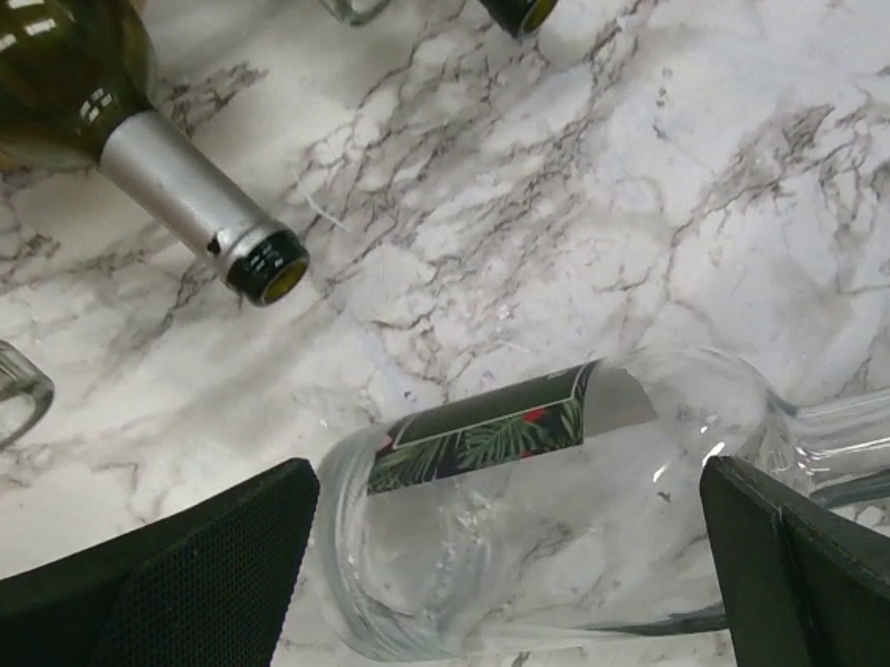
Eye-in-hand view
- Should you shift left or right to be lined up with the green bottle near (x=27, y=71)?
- Left.
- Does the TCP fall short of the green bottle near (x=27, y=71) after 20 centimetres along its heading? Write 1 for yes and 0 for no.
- 0
